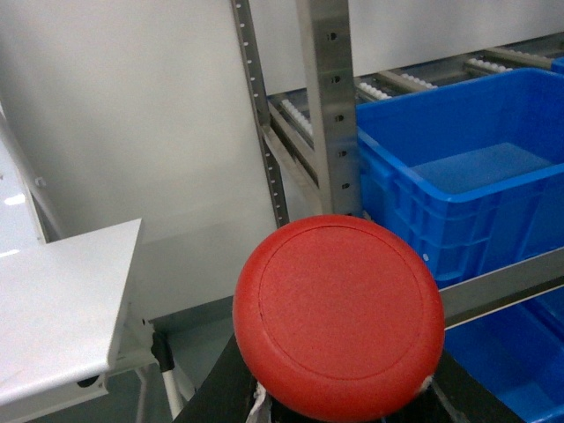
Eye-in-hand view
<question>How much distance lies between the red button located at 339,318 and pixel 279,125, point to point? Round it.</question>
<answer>0.95 m</answer>
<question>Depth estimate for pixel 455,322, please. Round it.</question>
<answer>0.49 m</answer>
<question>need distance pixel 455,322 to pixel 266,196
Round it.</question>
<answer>0.95 m</answer>
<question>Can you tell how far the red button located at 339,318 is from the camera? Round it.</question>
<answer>0.06 m</answer>
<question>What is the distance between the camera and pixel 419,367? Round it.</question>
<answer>0.06 m</answer>
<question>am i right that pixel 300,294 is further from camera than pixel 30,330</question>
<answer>nope</answer>
